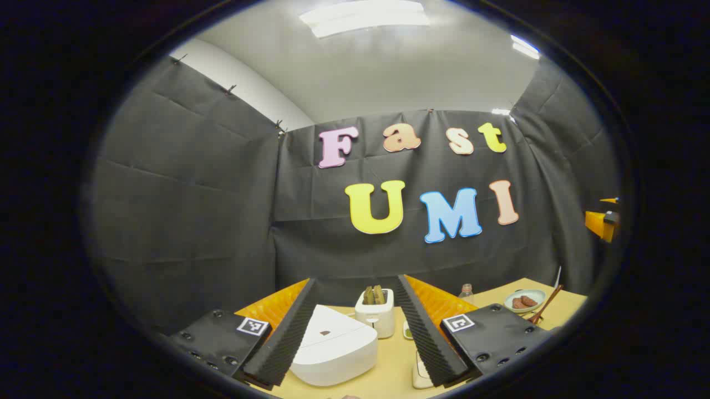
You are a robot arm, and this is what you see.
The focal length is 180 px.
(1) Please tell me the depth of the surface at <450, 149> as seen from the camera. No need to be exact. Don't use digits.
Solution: one thousand fifty-one millimetres
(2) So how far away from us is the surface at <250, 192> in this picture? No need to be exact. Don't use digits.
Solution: nine hundred ninety-one millimetres
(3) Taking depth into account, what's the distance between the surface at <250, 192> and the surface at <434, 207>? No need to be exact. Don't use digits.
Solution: one thousand one hundred twenty-six millimetres
